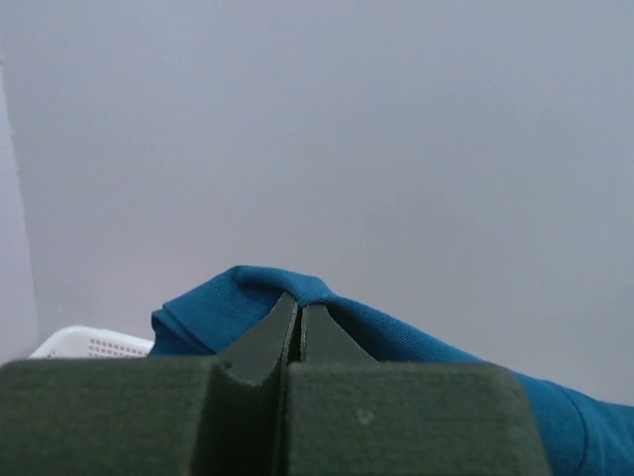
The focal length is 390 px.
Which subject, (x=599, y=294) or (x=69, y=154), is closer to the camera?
(x=69, y=154)

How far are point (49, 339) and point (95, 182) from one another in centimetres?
28.8

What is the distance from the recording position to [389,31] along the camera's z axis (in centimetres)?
45.4

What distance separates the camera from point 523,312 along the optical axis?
670mm

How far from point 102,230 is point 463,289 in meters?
0.58

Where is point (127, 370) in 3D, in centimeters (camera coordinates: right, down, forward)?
(-1.6, 1.1, 3.3)

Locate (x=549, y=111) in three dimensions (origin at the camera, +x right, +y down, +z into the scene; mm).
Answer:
(299, -170, 499)

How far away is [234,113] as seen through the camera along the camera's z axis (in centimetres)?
50.0

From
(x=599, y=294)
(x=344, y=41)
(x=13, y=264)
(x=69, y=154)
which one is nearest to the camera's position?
(x=344, y=41)

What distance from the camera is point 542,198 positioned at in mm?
562

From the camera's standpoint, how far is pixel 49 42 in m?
0.46

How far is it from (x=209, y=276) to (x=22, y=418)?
62.6 centimetres

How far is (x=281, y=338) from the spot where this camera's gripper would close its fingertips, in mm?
59

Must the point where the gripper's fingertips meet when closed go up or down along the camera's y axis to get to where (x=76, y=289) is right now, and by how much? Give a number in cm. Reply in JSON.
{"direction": "down", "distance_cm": 6.0}

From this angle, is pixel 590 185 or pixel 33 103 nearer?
pixel 33 103

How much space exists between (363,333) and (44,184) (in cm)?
60.0

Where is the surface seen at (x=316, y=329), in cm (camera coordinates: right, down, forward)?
(-0.1, 2.1, 9.5)

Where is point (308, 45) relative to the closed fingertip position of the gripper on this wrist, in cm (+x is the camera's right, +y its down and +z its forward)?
(-0.7, -25.4, 31.1)

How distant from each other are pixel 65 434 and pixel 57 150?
618mm

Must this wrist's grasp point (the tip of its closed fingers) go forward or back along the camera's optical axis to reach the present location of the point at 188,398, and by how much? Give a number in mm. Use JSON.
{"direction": "back", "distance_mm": 116}

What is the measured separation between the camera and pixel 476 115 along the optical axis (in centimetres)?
50.3

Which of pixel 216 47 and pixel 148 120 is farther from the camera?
pixel 148 120

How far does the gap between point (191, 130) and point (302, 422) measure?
1.757 ft

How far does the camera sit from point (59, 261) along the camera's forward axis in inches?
24.56

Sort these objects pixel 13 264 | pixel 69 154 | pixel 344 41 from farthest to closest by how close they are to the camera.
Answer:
pixel 13 264 > pixel 69 154 > pixel 344 41

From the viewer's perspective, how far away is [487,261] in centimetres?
61.8

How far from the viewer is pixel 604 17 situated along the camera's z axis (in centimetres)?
44.5
